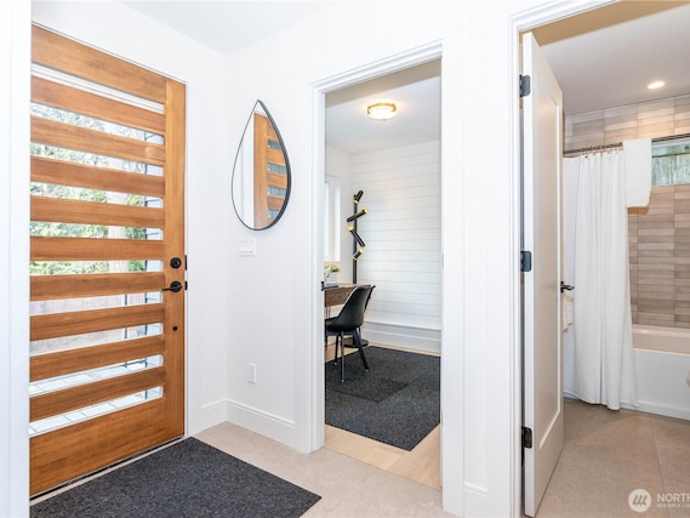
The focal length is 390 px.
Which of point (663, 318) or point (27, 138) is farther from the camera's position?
point (663, 318)

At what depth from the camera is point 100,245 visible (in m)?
2.02

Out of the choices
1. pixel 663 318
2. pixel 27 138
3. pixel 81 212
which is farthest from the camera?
pixel 663 318

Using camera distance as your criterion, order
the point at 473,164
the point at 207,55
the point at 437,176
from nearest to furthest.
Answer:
the point at 473,164 < the point at 207,55 < the point at 437,176

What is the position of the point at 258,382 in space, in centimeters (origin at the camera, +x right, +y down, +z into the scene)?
(-54, 78, 247)

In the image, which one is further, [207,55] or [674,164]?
[674,164]

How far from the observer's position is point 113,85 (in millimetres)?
2088

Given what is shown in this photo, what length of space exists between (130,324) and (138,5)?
1.73 meters

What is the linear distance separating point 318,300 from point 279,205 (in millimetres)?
608

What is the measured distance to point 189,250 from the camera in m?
2.42

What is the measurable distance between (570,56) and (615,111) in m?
1.22

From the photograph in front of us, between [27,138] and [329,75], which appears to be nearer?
[27,138]

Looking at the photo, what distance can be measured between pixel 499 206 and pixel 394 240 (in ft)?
11.1

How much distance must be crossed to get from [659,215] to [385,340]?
121 inches

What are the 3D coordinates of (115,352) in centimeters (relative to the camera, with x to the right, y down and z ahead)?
(-122, 50, 209)

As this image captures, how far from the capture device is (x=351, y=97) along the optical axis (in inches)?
132

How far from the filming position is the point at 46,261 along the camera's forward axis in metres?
1.86

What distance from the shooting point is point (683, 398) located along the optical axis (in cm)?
261

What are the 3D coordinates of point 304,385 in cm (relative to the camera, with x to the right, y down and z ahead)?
(-23, 72, 223)

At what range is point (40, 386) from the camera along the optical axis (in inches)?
73.0

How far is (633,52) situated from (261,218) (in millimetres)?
2602

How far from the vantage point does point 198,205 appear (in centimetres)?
247

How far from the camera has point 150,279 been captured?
2229 millimetres
